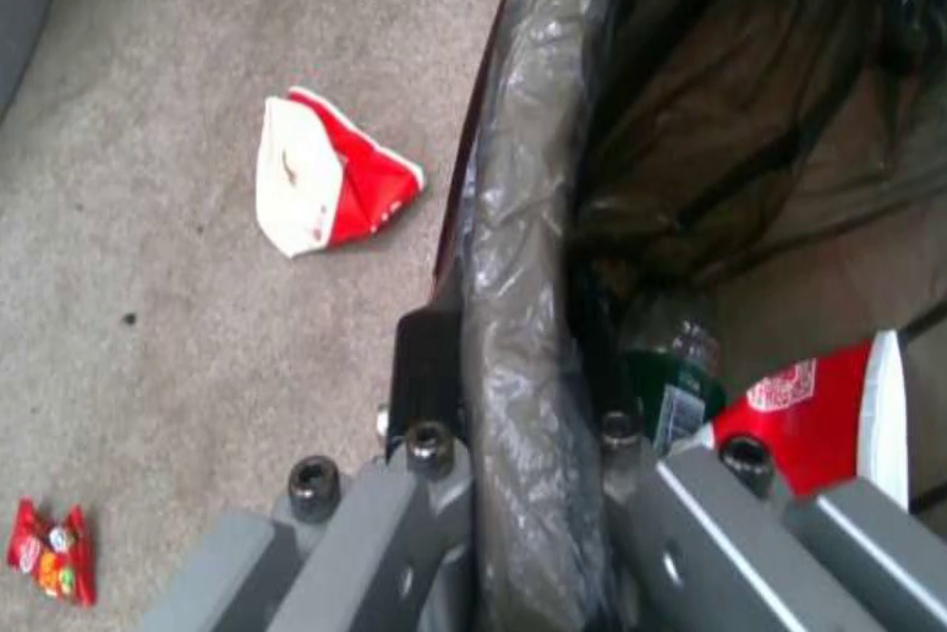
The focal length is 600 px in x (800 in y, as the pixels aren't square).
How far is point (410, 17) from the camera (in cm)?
64.1
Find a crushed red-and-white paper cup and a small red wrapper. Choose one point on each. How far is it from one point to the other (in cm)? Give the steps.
Crushed red-and-white paper cup: pixel (329, 185), depth ≈ 51.0 cm
Small red wrapper: pixel (53, 553), depth ≈ 44.7 cm
Offset in the image plane ≈ 29.2 cm
Depth offset = 51.0 - 44.7 = 6.3 cm
Distance = sqrt(offset in the image plane^2 + depth offset^2) = sqrt(29.2^2 + 6.3^2) = 29.9 cm
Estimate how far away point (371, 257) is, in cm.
53.3
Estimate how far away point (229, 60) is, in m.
0.648
